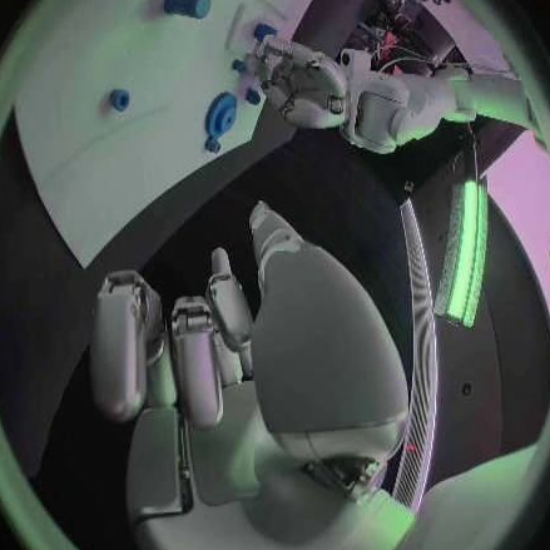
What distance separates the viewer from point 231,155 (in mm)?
353

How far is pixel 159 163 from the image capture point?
0.173m

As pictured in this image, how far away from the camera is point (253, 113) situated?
0.982 feet

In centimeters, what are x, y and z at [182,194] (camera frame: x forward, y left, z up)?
(27.5, 17.3, 12.2)

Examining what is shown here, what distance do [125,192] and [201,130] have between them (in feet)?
0.431

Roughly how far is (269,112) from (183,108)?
0.958 feet

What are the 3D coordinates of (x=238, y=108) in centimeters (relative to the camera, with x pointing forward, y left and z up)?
(24.6, 6.4, 24.2)

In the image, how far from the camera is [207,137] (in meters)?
0.229

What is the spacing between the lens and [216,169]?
33.3 cm

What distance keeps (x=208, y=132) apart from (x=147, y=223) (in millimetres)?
151

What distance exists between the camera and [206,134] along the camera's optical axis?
0.728 feet

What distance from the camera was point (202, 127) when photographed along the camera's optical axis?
20.2cm

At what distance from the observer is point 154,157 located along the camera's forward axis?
158 mm

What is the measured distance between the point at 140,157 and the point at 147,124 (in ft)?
0.107

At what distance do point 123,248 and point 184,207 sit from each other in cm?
14.8

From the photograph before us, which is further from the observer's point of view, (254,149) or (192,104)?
(254,149)

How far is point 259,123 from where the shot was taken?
360 millimetres

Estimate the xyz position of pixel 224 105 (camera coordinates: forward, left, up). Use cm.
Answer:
(19.6, 7.2, 20.1)

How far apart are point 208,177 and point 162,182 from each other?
0.468ft
